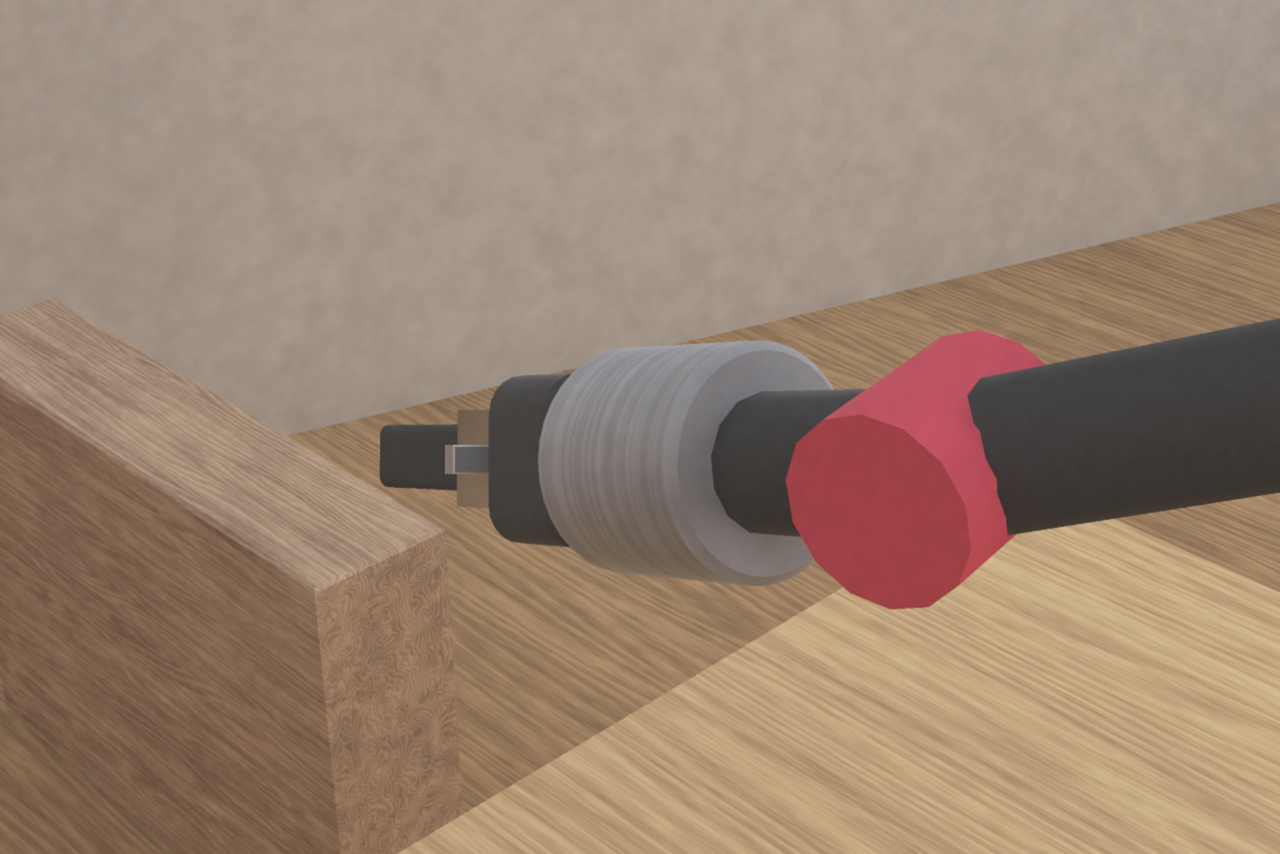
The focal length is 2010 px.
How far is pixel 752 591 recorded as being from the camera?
8.854 ft

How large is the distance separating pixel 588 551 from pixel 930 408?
6.11 inches

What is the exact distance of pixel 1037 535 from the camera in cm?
131.7

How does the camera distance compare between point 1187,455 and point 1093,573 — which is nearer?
point 1187,455

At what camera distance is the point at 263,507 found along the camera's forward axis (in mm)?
1909

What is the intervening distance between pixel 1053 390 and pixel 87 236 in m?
2.46

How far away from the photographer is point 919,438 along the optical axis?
50.0 centimetres

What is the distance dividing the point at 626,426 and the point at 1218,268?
3.18m

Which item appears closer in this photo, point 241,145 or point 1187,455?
point 1187,455

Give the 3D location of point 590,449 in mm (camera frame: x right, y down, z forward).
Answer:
(-15, 7, 605)

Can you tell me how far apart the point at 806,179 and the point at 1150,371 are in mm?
2852

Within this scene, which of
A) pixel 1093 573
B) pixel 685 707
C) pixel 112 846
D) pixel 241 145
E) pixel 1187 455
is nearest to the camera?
pixel 1187 455

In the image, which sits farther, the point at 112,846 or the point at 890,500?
the point at 112,846

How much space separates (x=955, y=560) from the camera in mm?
507

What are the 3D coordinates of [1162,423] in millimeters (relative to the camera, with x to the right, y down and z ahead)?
(126, -1, 487)

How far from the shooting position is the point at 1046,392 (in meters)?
0.51

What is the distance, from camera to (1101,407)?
0.49m

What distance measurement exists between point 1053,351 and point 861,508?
286.2cm

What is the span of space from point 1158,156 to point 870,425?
3305mm

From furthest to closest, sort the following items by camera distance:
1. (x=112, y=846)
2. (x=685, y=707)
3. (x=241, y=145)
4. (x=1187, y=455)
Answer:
(x=241, y=145) > (x=112, y=846) > (x=685, y=707) > (x=1187, y=455)

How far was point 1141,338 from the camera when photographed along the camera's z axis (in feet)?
10.99

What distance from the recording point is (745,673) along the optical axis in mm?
1186

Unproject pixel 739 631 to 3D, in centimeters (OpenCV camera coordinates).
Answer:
(12.9, 26.6, 261.8)
